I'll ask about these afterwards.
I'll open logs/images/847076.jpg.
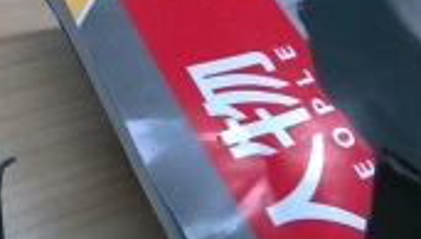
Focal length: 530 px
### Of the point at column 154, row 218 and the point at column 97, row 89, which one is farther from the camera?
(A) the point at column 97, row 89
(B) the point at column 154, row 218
B

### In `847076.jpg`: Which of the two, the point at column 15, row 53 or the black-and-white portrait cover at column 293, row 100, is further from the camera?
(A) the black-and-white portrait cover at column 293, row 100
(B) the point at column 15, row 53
B

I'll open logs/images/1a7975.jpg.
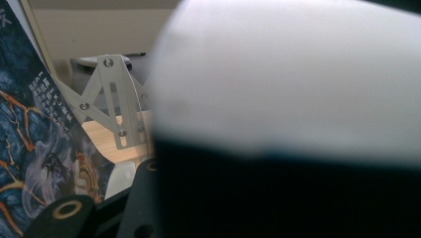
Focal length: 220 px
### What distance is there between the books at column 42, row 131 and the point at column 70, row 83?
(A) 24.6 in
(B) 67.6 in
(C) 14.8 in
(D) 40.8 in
B

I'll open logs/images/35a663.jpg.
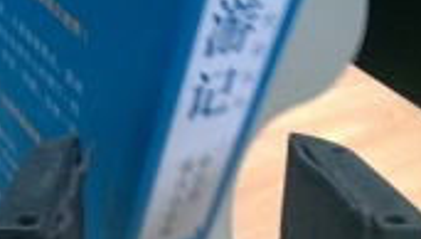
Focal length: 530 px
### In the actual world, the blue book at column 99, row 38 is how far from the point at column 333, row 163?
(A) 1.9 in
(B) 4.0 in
A

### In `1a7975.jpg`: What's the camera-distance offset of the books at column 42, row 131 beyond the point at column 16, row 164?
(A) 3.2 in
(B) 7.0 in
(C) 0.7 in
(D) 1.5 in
D

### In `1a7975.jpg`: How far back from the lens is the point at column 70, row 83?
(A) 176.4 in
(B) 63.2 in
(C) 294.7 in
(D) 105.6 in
B

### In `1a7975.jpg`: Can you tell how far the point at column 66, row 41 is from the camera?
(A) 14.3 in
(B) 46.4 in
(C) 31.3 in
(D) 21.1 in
B

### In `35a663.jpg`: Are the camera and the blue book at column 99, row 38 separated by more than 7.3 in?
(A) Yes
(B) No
B

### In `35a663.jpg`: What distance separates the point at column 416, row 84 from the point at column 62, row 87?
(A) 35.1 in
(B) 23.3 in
A

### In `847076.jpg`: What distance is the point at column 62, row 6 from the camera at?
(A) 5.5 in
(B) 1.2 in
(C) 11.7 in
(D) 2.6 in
A

